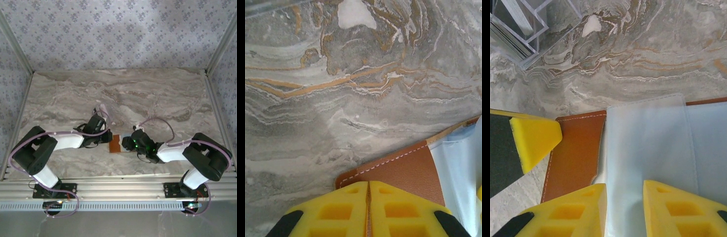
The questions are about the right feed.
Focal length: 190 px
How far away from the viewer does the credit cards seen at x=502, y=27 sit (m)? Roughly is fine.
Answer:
0.17 m or so.
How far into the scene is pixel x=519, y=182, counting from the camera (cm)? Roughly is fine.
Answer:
It's about 19 cm away.
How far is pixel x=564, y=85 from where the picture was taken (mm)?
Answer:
Somewhere near 169 mm.
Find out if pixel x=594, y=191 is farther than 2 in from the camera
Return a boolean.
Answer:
True
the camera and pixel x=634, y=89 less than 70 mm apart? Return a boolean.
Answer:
False
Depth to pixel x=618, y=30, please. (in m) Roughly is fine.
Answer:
It's about 0.14 m away.
